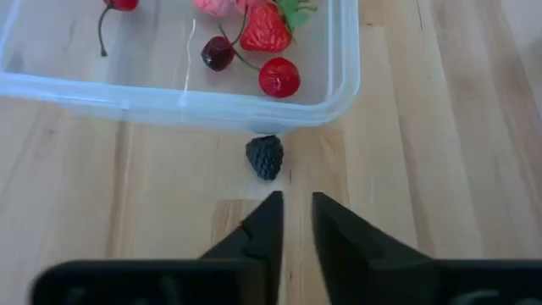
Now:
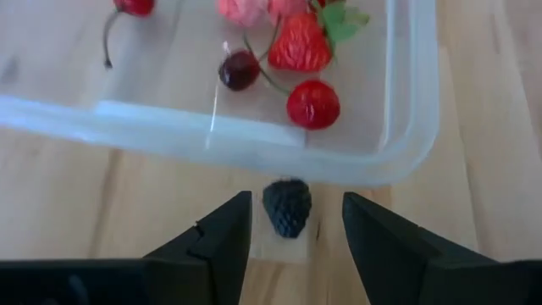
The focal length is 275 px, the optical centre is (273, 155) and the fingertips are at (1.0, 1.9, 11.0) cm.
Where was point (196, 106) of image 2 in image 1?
[182, 84]
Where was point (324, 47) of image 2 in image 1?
[285, 31]
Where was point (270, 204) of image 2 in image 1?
[253, 154]
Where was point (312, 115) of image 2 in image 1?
[279, 85]
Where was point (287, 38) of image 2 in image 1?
[254, 25]
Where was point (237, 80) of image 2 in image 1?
[217, 62]
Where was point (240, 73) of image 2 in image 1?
[219, 55]
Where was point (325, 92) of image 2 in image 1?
[288, 67]
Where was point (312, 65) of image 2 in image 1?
[277, 46]
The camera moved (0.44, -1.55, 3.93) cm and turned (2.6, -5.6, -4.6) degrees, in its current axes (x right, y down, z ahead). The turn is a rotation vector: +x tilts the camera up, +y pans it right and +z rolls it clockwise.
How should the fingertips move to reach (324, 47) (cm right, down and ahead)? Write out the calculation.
Match in image 1: (285, 31)
Lens distortion: small
Without the rotation = (285, 31) rotated by (-2.6, 5.6, 4.6) degrees = (321, 47)
Disparity in x = 321 − 324 = -3 px, too small to triangulate
Depth by eye ≈ 14.8 cm
Right of the camera = (x − centre x) × depth / focal length = (324 − 273) × 14.8 / 275 = 2.7 cm
Down from the camera = (y − centre y) × depth / focal length = (47 − 155) × 14.8 / 275 = -5.8 cm
Offset = (right, down, depth) − fingertips = (2.7, -5.8, 14.8) − (1.0, 1.9, 11.0) = (1.7, -7.7, 3.8) cm
Is that point where the fingertips would close? no
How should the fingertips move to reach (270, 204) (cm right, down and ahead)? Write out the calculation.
Match in image 1: (253, 154)
Lens distortion: small
Without the rotation = (253, 154) rotated by (-2.6, 5.6, 4.6) degrees = (280, 166)
Disparity in y = 166 − 204 = -38 px
Pixels from centre = 166 − 155 = 11 px
Depth = (focal length × move down − pixels from centre × move ahead) / disparity = (275 × (-1.55) − 11 × 3.93) / (-38) = (-426.25 − 43.23) / (-38) = -469.48 / (-38) = 12.4 cm
Right of the camera = (x − centre x) × depth / focal length = (270 − 273) × 12.4 / 275 = -0.1 cm
Down from the camera = (y − centre y) × depth / focal length = (204 − 155) × 12.4 / 275 = 2.2 cm
Offset = (right, down, depth) − fingertips = (-0.1, 2.2, 12.4) − (1.0, 1.9, 11.0) = (-1.1, 0.3, 1.4) cm
Is that point where the fingertips would close? maybe
